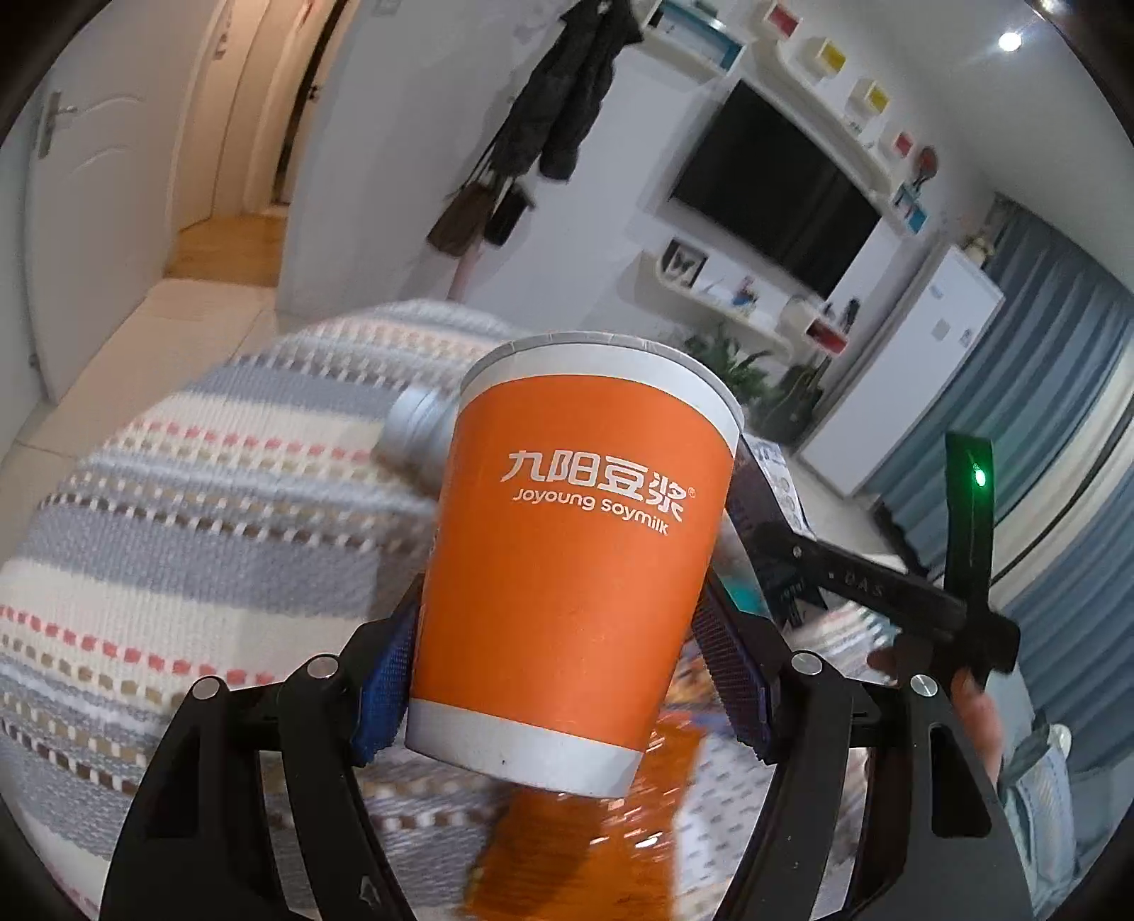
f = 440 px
[request] Does the width of the orange paper cup at <588, 471> exceed 3.7 centimetres? Answer yes or no.
[reply] yes
